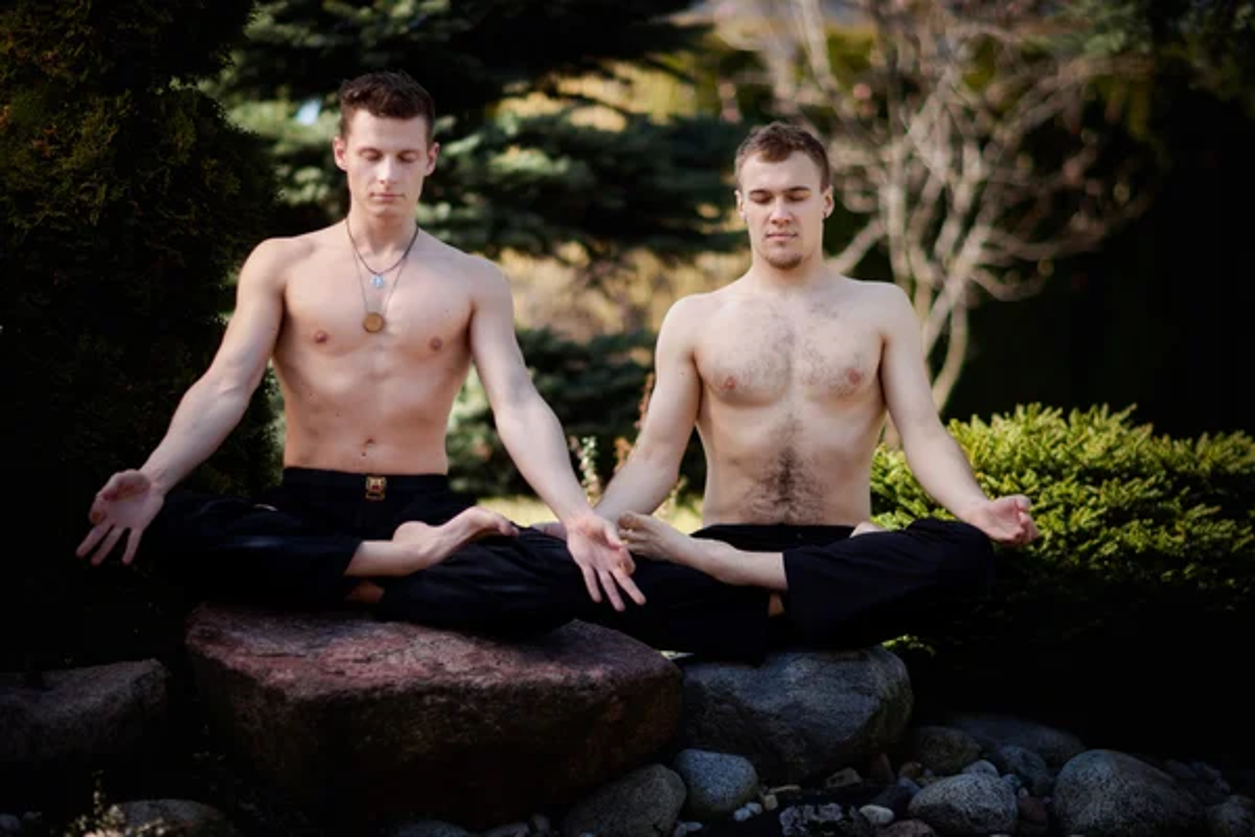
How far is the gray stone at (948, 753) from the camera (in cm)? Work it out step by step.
Endpoints: (906, 750), (981, 750)
Physical span ≈ 22.5 cm
Apparent span = 981 - 906 = 75 px
Focal length ≈ 1370 px
Depth = focal length × physical span / apparent span = 1370 × 22.5 / 75 = 411.0 cm
